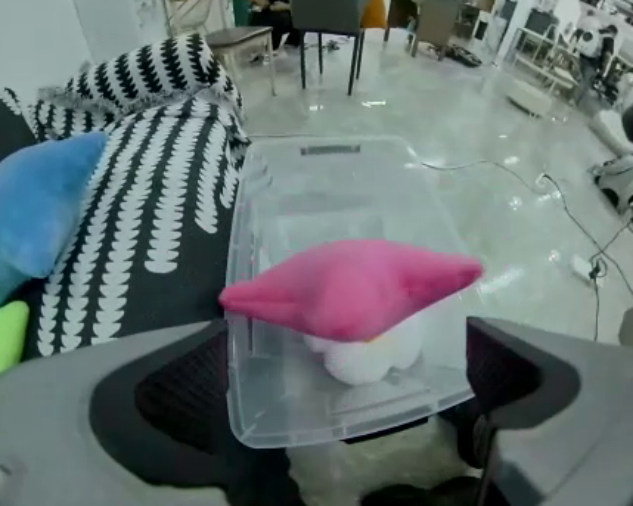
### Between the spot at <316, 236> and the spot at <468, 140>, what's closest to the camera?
spot at <316, 236>

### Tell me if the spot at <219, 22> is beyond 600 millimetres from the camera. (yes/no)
yes

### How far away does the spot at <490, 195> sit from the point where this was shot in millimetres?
801

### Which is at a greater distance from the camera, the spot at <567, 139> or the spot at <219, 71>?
spot at <567, 139>

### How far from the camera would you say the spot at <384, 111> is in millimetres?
1109

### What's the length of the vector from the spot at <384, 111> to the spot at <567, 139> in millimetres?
1875

